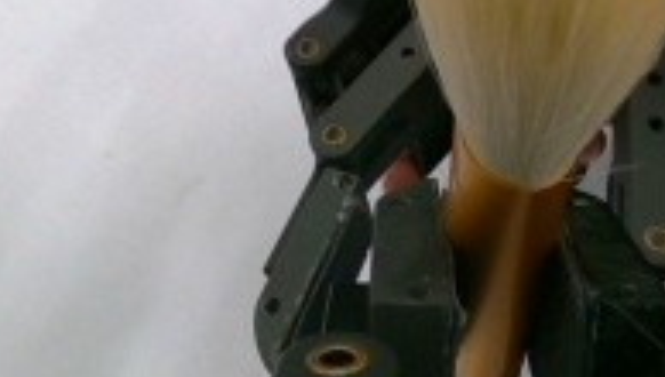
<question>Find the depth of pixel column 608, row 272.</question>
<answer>8.4 cm, roughly.</answer>
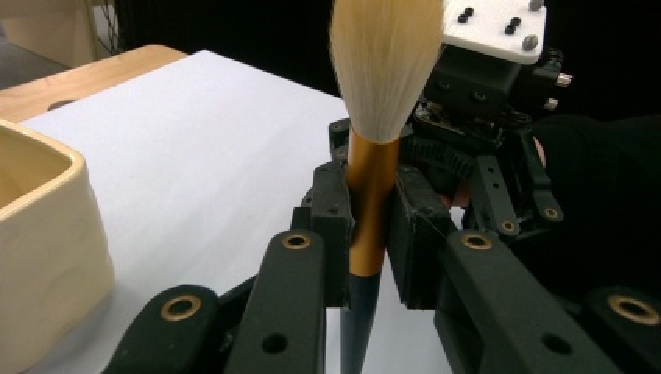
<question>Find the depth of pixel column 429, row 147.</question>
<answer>19.1 cm, roughly.</answer>
